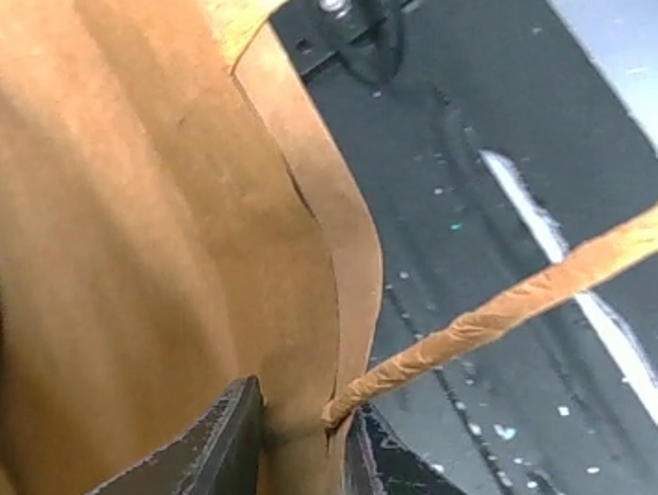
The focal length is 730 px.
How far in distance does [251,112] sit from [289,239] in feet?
0.085

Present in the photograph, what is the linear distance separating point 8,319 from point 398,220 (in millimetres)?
156

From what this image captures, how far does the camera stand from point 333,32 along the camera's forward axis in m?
0.310

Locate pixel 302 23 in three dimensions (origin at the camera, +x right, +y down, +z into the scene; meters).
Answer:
(-0.011, -0.093, 0.314)

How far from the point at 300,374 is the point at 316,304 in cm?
1.5

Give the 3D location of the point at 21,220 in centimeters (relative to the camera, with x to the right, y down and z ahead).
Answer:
(-10.5, -0.9, 24.9)

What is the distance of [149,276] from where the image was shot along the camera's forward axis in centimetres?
20.1

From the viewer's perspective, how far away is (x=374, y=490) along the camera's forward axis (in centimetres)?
10.5

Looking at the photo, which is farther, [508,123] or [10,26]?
[508,123]

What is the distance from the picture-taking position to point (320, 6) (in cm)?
31.2

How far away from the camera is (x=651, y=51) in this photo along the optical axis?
280 millimetres

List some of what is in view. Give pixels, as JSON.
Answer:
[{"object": "twisted handle", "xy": [610, 246]}]

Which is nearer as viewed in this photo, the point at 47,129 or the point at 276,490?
the point at 276,490

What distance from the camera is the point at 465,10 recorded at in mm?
300

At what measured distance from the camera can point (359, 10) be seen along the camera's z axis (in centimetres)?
30.8

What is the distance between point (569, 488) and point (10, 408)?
8.57 inches

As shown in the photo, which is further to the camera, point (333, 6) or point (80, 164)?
point (333, 6)

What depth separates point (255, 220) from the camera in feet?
0.516
